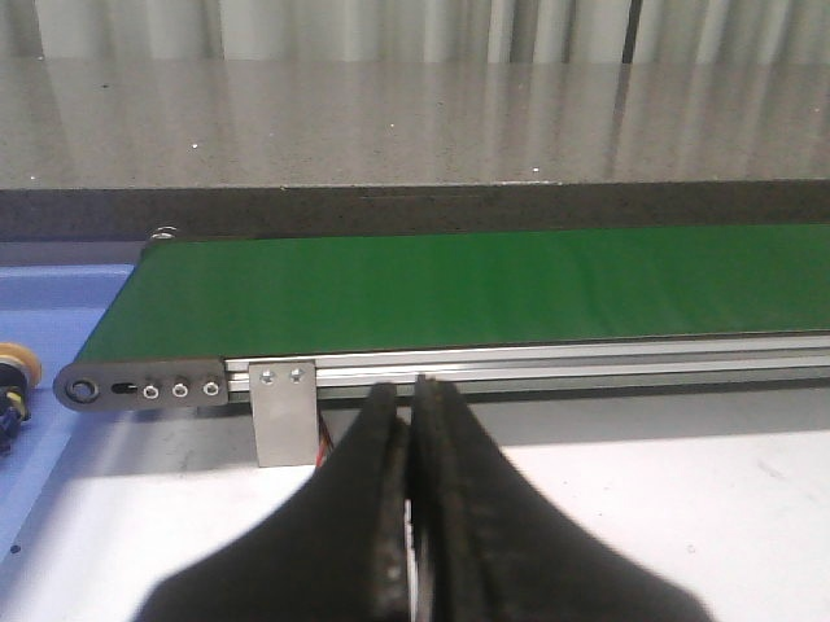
Measure the blue tray at pixel column 59, row 292 to the green belt at pixel column 493, row 287, straight line. No need to be exact. -> About 13 inches, straight-line.
Check whether the rail bracket measures more than 3 inches from side to side. -> No.
